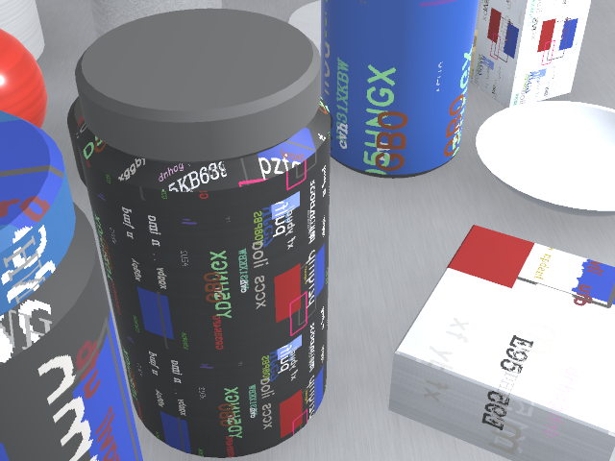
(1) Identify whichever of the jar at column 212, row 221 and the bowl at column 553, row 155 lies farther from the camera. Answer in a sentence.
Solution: In this photo, of the jar at column 212, row 221 and the bowl at column 553, row 155, the more distant one is the bowl.
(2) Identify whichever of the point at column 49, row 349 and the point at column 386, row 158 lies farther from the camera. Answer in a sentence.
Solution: In this photo, of the point at column 49, row 349 and the point at column 386, row 158, the more distant one is the point at column 386, row 158.
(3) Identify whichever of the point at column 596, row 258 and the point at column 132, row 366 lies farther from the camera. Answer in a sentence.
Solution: In this photo, of the point at column 596, row 258 and the point at column 132, row 366, the more distant one is the point at column 596, row 258.
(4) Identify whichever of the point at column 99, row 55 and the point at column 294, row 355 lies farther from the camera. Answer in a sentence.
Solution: In this photo, of the point at column 99, row 55 and the point at column 294, row 355, the more distant one is the point at column 294, row 355.
